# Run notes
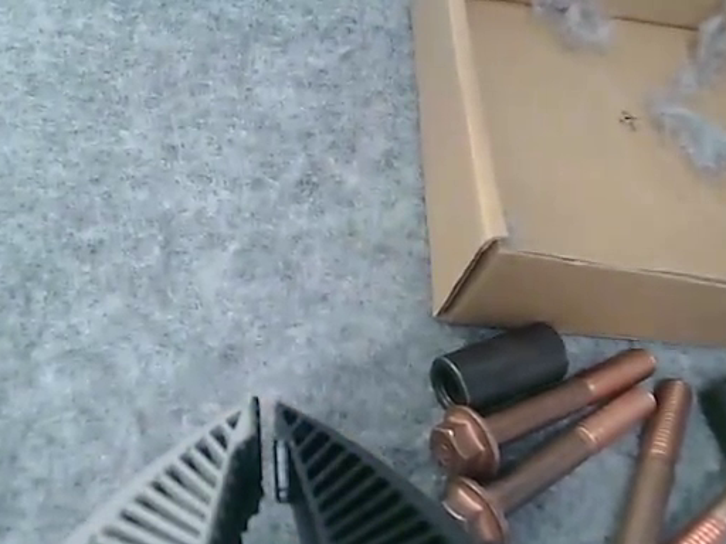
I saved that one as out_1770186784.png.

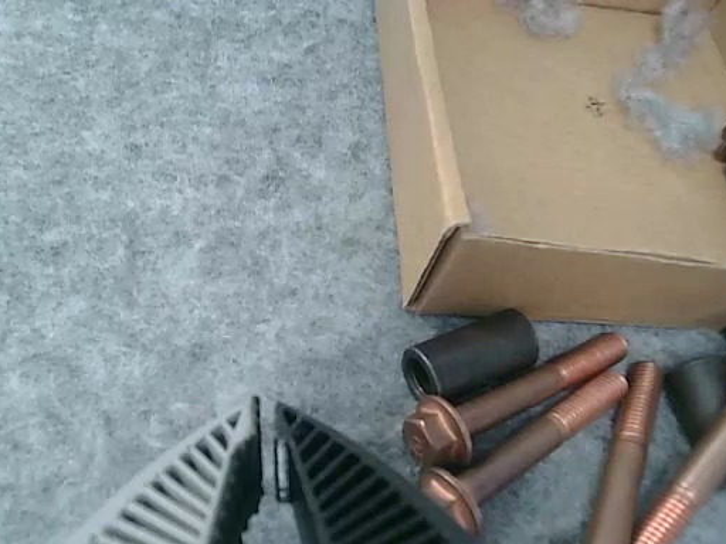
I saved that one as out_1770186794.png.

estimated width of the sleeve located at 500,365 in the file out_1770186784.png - 1.9cm.
